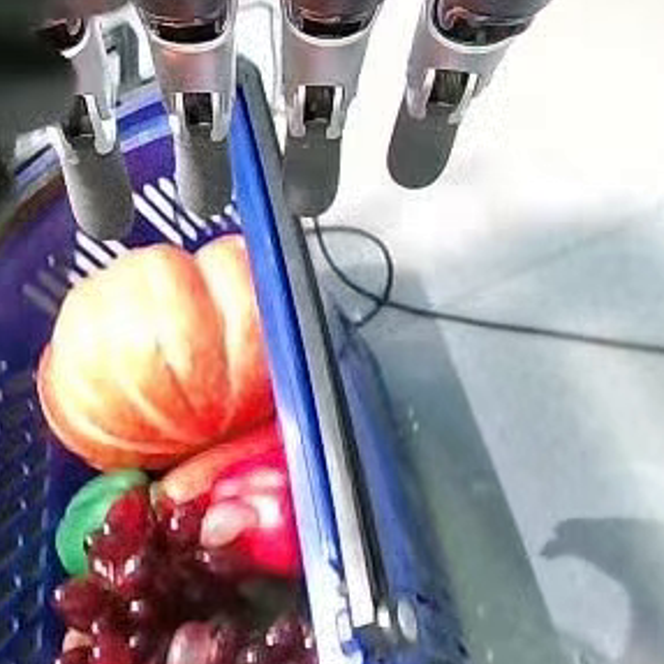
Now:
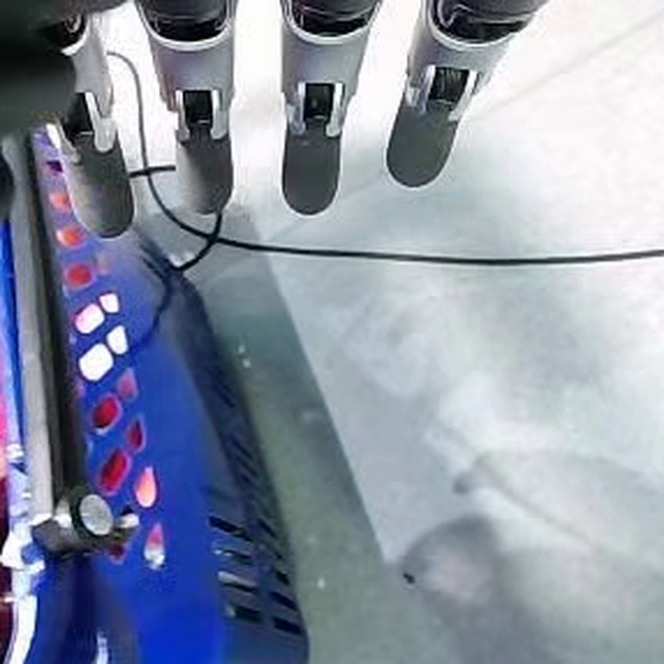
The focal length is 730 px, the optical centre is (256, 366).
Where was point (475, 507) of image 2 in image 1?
[657, 600]
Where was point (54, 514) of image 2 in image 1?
[376, 618]
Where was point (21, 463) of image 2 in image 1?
[337, 565]
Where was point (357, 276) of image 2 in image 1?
[534, 351]
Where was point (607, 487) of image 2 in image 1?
out of view
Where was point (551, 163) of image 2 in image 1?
out of view
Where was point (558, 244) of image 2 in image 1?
out of view
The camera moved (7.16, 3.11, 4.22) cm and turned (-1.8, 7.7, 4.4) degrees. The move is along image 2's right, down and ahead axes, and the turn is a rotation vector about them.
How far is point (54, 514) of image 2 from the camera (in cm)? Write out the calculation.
Same point in image 1: (376, 618)
Lens distortion: small
With the camera's turn undone = (376, 618) rotated by (1.8, -7.7, -4.4) degrees = (294, 583)
Shift in x = 294 − 54 = 240 px
Pixels from centre = 294 − 256 = 38 px
Depth = (focal length × move right − pixels from centre × move ahead) / shift = (730 × 7.16 − 38 × 4.22) / 240 = (5226.8 − 160.36) / 240 = 5066.44 / 240 = 21.1 cm
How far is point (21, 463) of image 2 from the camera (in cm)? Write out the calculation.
Same point in image 1: (337, 565)
Lens distortion: small
With the camera's turn undone = (337, 565) rotated by (1.8, -7.7, -4.4) degrees = (252, 536)
Shift in x = 252 − 21 = 231 px
Pixels from centre = 252 − 256 = -4 px
Depth = (focal length × move right − pixels from centre × move ahead) / shift = (730 × 7.16 − (-4) × 4.22) / 231 = (5226.8 − (-16.88)) / 231 = 5243.68 / 231 = 22.7 cm
